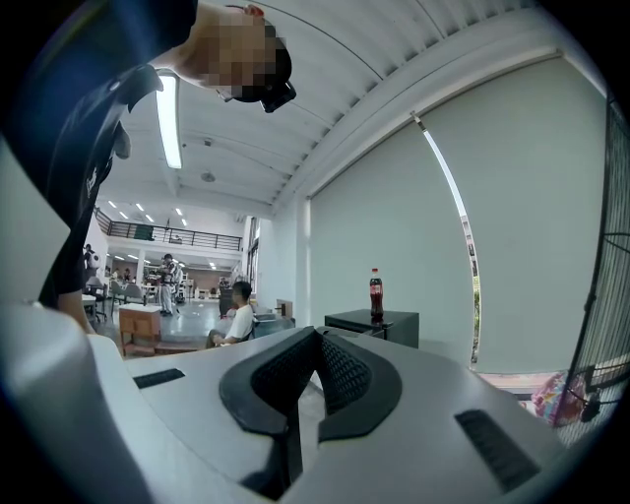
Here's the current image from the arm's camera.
Input: distance camera the fridge located at (381, 326)
Options: 0.49m | 0.28m
Output: 0.49m
Input: quick q: point (384, 246) under 0.6m from the cam?
Options: Yes | No
Output: No
Input: How far is point (324, 215) from where the picture was taken?
Options: 4.45m | 2.88m | 1.86m
Output: 1.86m
Input: Is point (388, 177) at less than 3m from the camera?
Options: Yes | No
Output: Yes
Input: Please compute the straight-line distance between point (312, 213) and the fridge located at (381, 326).
Options: 0.39m | 4.09m | 1.87m | 0.86m
Output: 1.87m
